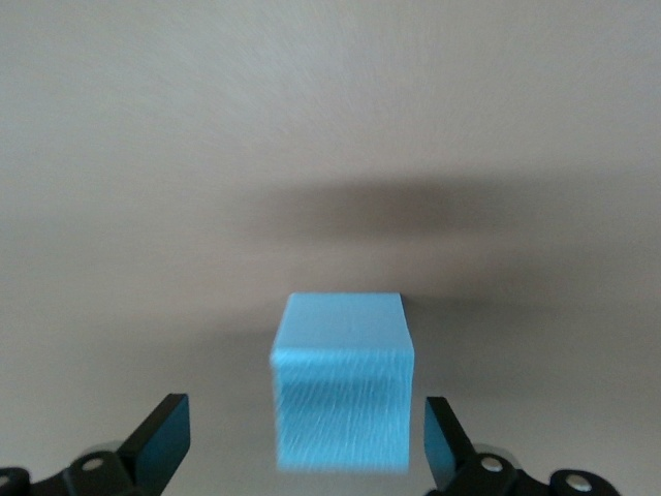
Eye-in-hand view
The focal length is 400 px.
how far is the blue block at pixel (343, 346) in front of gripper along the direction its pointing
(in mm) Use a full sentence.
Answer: In the pointing direction, the distance still to close between the jaws and the blue block at pixel (343, 346) is 7 mm.
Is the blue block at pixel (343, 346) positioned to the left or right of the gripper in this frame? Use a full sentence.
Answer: To reach the blue block at pixel (343, 346), the hand has to go right.
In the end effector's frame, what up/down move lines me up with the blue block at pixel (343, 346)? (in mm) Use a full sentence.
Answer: The gripper's vertical error to the blue block at pixel (343, 346), expressed in its own frame, is 22 mm up.
